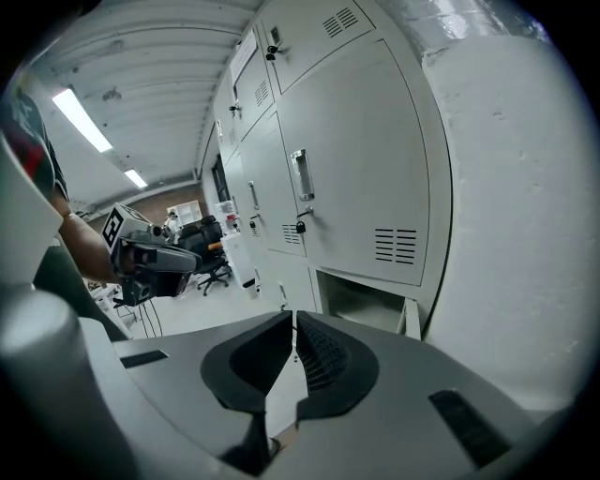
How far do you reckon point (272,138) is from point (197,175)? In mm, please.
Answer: 4653 mm.
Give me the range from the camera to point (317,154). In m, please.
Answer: 0.253 m.
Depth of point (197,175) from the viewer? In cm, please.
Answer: 349.7 cm.
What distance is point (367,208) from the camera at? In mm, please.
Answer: 225 mm.
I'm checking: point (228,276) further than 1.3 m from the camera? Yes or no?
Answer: Yes.
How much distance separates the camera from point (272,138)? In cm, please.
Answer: 34.3 cm.
